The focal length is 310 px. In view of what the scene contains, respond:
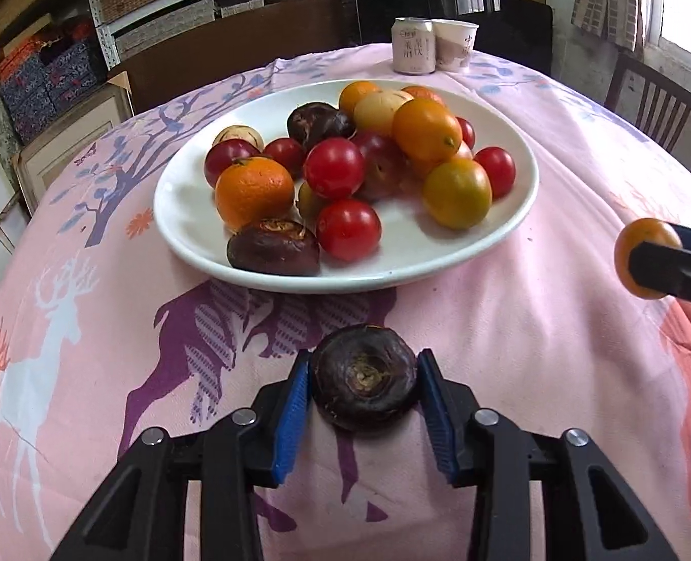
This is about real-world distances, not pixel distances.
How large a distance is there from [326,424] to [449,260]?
8.0 centimetres

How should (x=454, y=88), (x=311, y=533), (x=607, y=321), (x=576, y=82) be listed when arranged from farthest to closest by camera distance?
(x=576, y=82), (x=454, y=88), (x=607, y=321), (x=311, y=533)

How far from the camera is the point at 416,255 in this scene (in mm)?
152

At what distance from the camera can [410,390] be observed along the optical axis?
0.10 meters

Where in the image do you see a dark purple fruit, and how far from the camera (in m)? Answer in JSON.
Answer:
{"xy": [364, 384], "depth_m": 0.105}

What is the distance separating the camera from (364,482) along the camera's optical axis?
0.326 feet

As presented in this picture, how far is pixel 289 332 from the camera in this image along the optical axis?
0.14 meters

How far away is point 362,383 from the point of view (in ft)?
0.34

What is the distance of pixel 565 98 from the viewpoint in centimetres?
28.5

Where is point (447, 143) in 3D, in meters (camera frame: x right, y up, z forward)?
(0.050, 0.069, 0.139)

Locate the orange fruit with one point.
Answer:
[641, 236]

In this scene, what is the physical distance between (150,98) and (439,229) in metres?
1.20

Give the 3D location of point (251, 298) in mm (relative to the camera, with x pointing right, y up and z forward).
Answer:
(-50, -9, 158)

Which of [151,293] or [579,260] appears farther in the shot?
[151,293]

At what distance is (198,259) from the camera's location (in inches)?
4.94

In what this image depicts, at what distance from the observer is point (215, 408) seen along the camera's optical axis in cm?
12.3

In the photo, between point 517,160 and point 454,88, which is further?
point 454,88

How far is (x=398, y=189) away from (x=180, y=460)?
0.17 m

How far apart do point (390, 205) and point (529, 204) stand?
8.0cm
